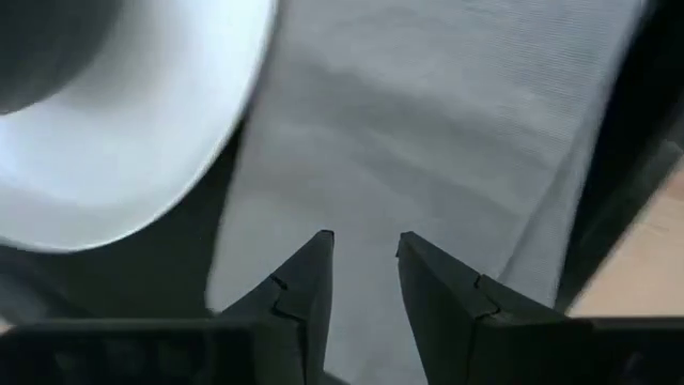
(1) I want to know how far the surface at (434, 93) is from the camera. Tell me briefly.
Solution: 5.3 inches from the camera.
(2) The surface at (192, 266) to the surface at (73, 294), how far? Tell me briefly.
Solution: About 3.7 inches, straight-line.
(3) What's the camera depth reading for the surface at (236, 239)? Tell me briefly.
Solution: Roughly 6.6 inches.
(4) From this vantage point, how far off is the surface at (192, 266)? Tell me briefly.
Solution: Somewhere near 7.2 inches.
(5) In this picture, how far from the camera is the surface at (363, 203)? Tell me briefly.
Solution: Roughly 5.9 inches from the viewpoint.
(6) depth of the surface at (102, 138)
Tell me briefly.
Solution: Somewhere near 7.2 inches.
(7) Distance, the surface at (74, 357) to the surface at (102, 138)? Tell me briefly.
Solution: Just about 7.2 inches.
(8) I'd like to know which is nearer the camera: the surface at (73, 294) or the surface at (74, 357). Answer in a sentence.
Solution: That would be the surface at (74, 357).
